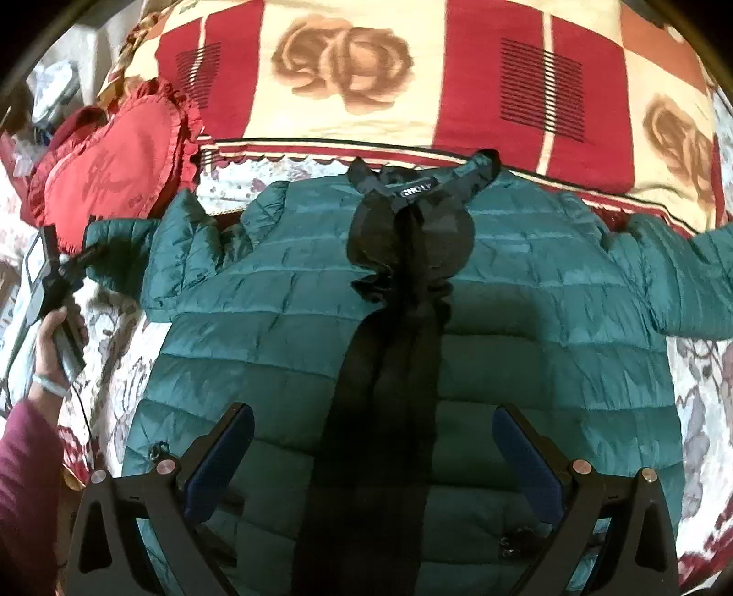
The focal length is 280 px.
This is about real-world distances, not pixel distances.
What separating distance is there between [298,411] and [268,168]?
1.167 feet

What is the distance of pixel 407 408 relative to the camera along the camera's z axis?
0.152 m

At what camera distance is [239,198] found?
1.275ft

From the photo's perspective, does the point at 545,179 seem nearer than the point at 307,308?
No

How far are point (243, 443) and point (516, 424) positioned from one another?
102 millimetres

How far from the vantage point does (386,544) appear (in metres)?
0.114

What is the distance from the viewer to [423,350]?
16.9 centimetres

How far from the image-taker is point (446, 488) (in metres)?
0.125

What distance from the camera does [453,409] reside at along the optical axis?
0.147 m

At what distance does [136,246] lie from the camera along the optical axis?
13.76 inches

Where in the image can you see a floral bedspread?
(700, 403)

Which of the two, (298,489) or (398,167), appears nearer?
(298,489)

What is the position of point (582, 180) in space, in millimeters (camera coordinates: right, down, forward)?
(276, -186, 251)

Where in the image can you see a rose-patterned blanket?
[347, 78]

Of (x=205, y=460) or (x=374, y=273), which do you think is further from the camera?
(x=374, y=273)

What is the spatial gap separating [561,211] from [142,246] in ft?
1.990

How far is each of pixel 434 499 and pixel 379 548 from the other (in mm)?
40

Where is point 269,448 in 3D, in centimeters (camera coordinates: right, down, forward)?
(-6.0, 7.4, 15.1)

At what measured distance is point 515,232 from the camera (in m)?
0.224
